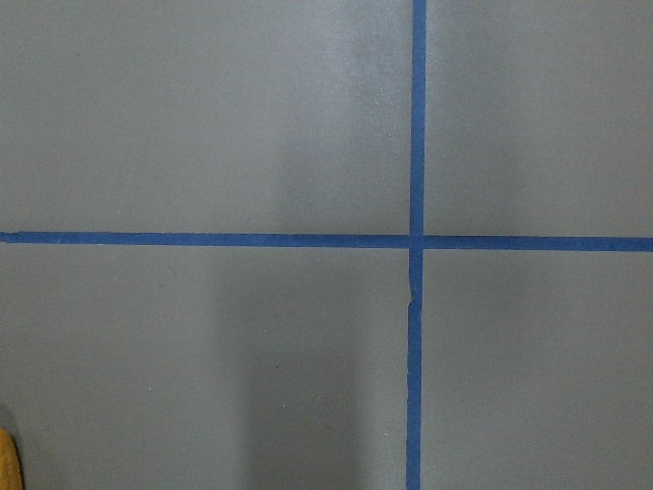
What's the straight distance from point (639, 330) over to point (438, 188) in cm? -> 17 centimeters
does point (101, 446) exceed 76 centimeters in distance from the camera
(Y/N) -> N
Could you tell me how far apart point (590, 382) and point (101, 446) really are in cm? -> 37 centimeters
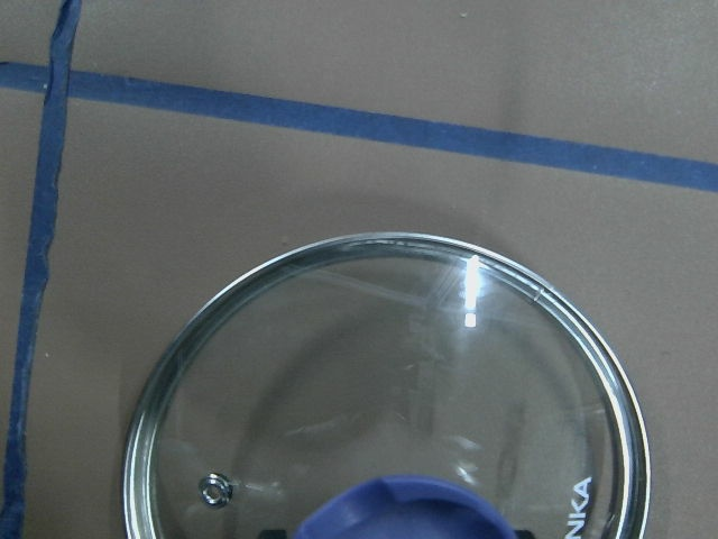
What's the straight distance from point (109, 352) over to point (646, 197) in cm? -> 21 centimeters
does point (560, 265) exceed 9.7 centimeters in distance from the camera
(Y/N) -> Y
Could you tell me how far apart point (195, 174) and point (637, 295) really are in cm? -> 17 centimeters
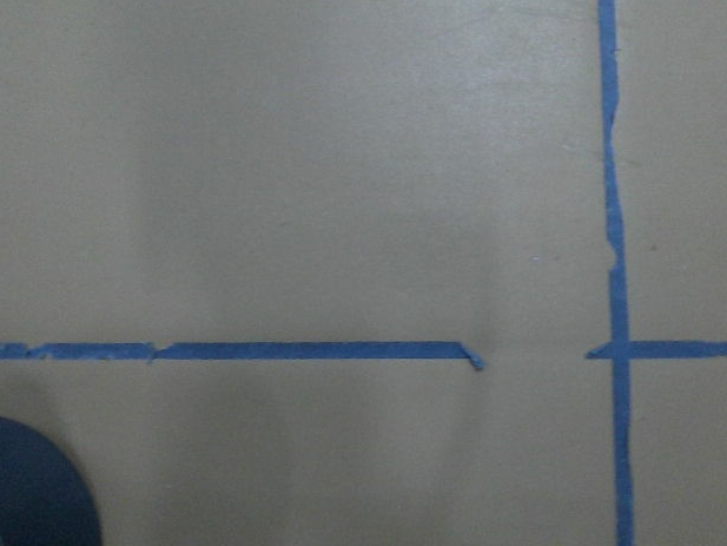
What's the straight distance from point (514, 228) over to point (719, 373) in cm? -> 14 centimeters
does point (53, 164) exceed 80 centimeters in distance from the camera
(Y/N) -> N
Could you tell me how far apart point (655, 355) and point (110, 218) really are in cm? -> 33 centimeters
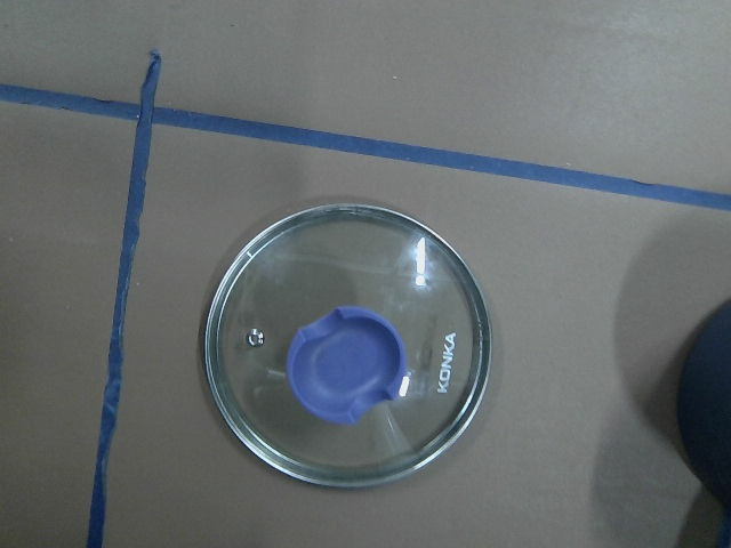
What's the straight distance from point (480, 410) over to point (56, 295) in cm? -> 27 centimeters
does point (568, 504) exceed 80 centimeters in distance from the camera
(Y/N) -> N
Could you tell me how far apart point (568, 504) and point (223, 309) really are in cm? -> 25 centimeters
